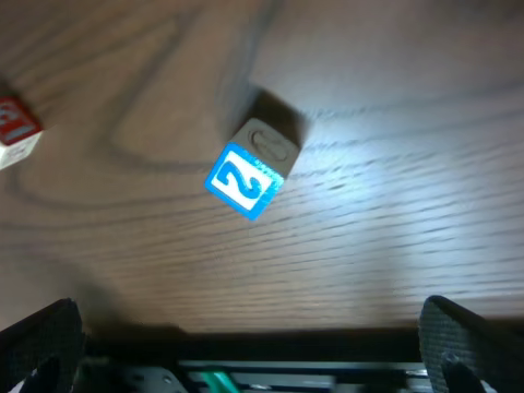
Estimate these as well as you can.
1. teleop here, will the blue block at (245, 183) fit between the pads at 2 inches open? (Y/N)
Y
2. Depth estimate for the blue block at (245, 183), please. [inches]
Roughly 6.2 inches from the viewpoint.
